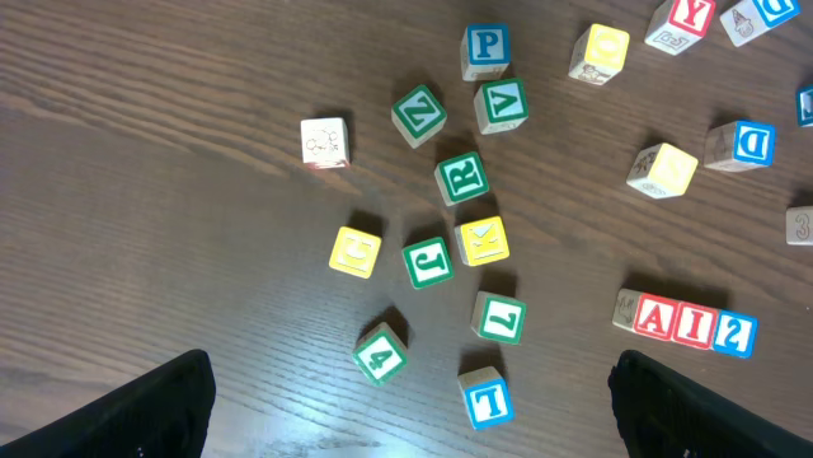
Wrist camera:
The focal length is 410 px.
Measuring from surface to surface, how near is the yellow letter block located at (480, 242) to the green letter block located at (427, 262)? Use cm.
0.9
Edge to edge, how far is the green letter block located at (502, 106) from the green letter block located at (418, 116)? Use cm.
2.7
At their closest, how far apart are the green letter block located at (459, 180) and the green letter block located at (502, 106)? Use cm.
2.2
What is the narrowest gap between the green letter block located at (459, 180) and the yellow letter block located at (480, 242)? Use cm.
1.5
